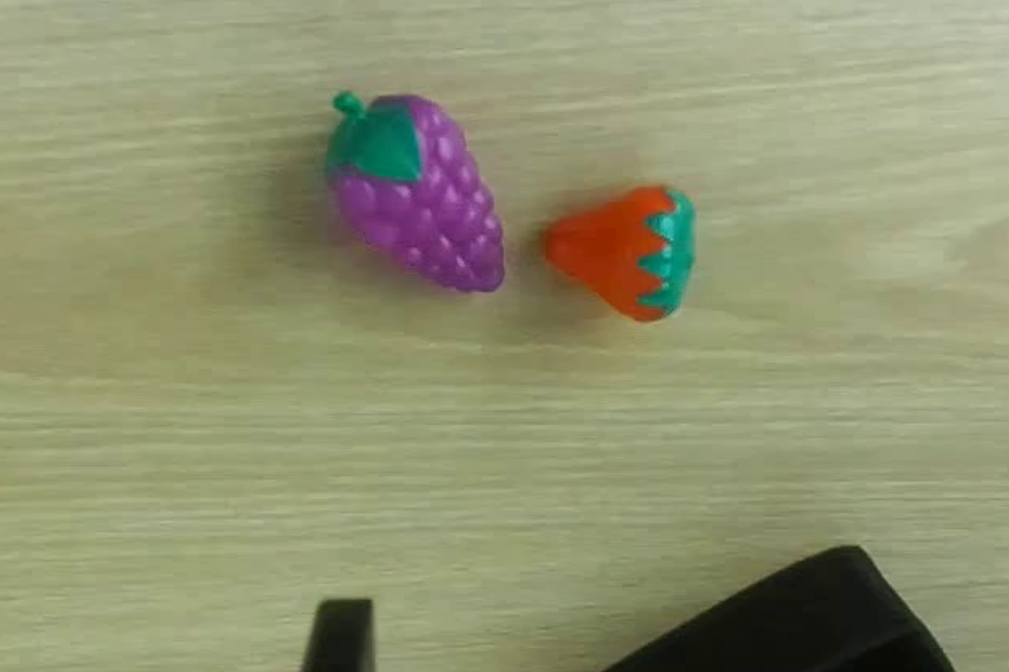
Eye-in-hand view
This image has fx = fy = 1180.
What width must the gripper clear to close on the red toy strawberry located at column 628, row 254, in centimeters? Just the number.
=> 5.3
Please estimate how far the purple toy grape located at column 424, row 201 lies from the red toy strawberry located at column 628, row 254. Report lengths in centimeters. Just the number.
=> 7.0
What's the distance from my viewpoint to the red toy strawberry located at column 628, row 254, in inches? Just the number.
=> 15.2
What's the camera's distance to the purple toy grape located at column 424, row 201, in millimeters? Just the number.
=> 368
